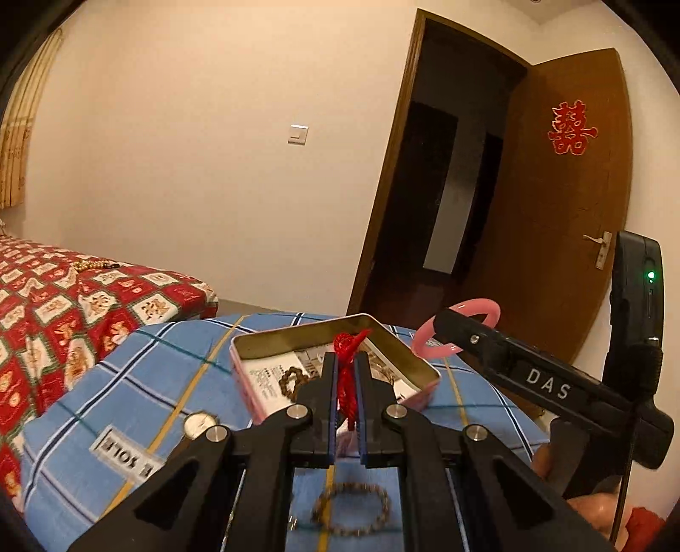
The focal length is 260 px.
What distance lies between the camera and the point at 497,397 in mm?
313

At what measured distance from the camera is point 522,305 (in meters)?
1.12

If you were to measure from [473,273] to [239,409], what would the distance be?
5.783 ft

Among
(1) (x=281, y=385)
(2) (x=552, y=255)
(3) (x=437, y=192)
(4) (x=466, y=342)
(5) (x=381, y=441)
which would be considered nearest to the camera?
(5) (x=381, y=441)

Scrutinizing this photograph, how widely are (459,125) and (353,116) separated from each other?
2228mm

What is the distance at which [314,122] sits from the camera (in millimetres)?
1095

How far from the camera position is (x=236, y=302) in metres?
1.45

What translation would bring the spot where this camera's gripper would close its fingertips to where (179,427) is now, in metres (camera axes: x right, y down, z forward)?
(-0.155, 0.094, 0.059)

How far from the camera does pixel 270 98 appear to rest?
1.02 m

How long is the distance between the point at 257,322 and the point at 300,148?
3.547 ft

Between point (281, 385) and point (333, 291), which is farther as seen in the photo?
point (333, 291)

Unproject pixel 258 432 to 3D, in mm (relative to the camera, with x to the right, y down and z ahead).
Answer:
(-25, 42, 67)

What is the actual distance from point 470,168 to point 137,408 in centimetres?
347.4

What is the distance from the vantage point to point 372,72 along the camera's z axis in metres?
0.99

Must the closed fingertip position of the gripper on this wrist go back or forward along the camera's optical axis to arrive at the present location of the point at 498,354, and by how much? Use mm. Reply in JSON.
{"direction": "back", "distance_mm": 28}

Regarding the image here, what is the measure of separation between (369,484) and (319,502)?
0.05 metres

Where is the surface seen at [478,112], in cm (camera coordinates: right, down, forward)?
(168.8, -224.9, 235.7)

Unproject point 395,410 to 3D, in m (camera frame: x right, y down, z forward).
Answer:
(0.017, 0.039, 0.079)

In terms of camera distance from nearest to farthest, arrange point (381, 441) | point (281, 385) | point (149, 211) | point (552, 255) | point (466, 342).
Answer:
point (381, 441), point (466, 342), point (281, 385), point (552, 255), point (149, 211)

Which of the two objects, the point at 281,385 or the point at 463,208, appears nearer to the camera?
the point at 281,385

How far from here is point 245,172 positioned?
1164 mm

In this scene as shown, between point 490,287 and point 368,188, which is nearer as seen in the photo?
point 368,188

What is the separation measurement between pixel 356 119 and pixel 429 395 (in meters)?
1.28

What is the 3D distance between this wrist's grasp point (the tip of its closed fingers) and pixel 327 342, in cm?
24.2

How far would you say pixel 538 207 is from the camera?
3.369 ft

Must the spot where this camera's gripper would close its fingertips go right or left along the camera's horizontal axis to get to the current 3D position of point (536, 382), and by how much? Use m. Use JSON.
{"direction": "right", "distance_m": 0.084}

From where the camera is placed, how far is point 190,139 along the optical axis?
1.05m
